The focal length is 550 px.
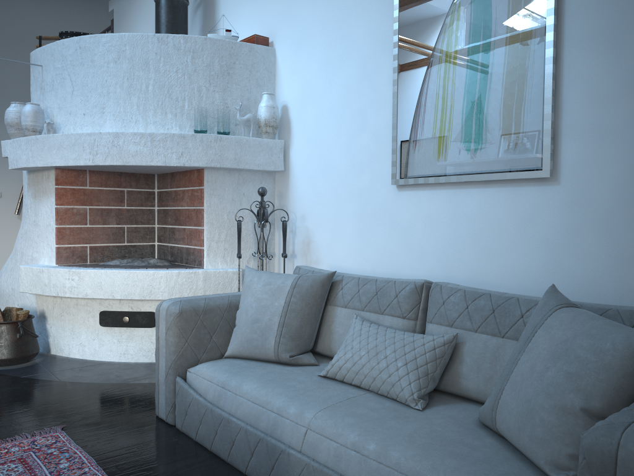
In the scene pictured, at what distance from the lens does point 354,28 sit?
3500mm

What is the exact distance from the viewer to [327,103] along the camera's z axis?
3.71 meters

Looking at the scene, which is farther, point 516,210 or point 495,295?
point 516,210

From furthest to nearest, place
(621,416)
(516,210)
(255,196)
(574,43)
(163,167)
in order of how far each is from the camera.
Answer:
(255,196) → (163,167) → (516,210) → (574,43) → (621,416)

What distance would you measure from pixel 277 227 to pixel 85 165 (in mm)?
1410

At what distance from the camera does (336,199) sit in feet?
12.0

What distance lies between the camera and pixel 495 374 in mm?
1976

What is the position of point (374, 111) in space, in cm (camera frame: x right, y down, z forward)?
(36, -78, 338)

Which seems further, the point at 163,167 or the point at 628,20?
the point at 163,167

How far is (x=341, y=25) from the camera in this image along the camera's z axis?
359 cm

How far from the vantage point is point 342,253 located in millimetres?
3622

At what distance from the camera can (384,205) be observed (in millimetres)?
3326

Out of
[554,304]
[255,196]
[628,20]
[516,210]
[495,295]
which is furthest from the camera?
[255,196]

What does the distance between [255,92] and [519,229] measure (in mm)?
2277

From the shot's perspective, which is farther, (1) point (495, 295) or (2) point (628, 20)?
(2) point (628, 20)

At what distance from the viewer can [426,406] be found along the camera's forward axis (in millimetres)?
2019

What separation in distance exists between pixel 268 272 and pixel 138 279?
53.0 inches

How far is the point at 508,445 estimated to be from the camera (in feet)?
5.52

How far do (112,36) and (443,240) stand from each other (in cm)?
269

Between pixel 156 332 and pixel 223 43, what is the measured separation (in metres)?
2.21

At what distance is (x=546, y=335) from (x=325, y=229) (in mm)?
2218

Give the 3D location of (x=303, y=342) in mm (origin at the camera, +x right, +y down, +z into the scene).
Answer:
(-66, 491, 2586)

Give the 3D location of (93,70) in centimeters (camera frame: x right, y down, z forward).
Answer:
(-158, -119, 389)
